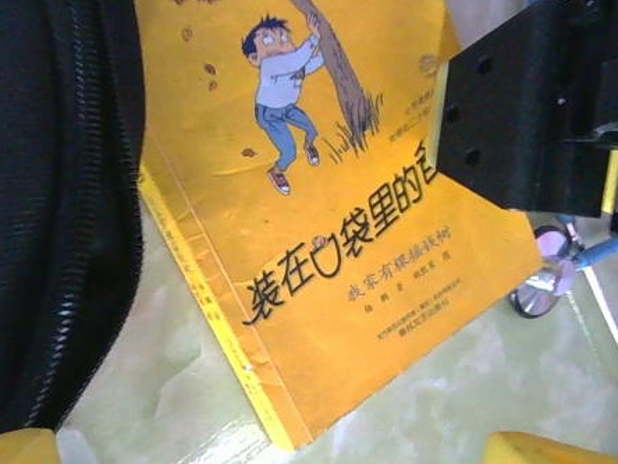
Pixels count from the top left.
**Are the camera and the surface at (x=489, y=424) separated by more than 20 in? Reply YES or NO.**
NO

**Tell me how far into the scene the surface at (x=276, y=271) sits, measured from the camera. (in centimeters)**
19.2 cm from the camera.

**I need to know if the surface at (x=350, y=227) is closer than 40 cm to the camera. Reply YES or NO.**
YES

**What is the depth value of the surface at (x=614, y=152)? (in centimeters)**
Around 16.0 cm.

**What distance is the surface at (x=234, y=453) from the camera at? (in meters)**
0.200 m or so.

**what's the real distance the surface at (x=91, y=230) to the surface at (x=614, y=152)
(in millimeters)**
The distance is about 141 mm.

